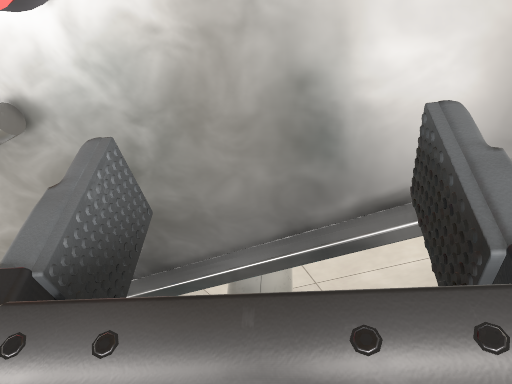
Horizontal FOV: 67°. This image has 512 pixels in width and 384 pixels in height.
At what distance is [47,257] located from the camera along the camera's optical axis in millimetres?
93

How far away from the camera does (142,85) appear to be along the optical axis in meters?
0.281

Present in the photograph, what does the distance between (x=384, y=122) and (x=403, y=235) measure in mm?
113

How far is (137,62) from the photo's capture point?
26.9cm

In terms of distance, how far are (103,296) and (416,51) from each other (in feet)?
0.777

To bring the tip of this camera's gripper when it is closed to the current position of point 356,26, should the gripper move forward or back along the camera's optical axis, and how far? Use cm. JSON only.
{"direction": "forward", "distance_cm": 11.2}

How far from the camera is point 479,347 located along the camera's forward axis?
0.184 feet

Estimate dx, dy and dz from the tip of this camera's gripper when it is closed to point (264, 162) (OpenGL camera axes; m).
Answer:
(0.003, 0.016, -0.197)

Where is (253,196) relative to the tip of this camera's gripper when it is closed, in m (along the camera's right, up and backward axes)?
(-0.006, -0.013, -0.228)

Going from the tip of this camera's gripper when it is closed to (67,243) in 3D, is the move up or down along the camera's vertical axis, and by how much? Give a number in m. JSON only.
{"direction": "down", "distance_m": 0.022}

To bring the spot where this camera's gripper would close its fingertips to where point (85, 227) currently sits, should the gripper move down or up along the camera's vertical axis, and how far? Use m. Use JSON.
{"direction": "down", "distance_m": 0.019}

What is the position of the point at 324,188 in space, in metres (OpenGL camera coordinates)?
(0.061, 0.003, -0.347)

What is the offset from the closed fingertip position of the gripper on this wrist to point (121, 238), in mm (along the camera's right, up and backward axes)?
(-47, -24, 7)

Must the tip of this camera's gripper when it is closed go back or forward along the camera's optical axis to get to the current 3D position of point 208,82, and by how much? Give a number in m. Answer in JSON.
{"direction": "forward", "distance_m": 0.146}

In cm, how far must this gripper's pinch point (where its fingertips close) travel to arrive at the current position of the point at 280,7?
14.9

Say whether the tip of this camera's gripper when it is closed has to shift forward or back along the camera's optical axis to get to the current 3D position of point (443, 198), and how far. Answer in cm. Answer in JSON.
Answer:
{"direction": "back", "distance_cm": 3.2}

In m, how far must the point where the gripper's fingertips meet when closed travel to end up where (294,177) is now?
0.210

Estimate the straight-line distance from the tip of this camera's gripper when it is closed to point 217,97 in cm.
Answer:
16.9

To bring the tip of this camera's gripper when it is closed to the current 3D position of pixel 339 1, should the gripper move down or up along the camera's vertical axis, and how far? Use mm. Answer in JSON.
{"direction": "up", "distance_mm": 105}

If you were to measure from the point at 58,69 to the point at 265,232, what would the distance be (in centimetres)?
23.1
